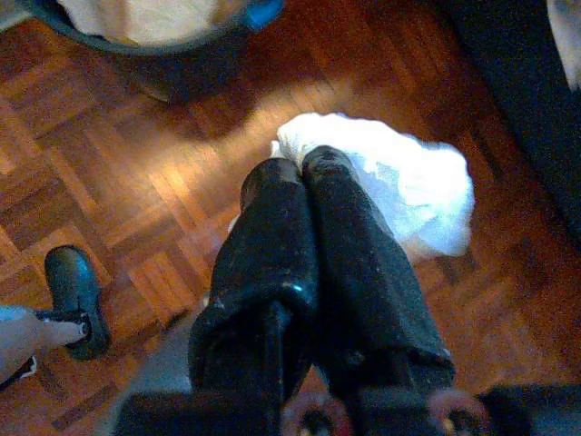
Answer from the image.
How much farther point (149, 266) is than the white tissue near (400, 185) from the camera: 0.54 metres.
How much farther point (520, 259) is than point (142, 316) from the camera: 0.10 metres.
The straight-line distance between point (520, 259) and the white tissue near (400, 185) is 0.79 metres.
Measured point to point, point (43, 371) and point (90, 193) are 0.32 metres apart.
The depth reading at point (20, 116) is 0.61 metres.
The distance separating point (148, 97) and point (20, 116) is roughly 0.21 metres.
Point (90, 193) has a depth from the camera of 0.62 metres.
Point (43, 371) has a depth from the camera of 0.63 metres.
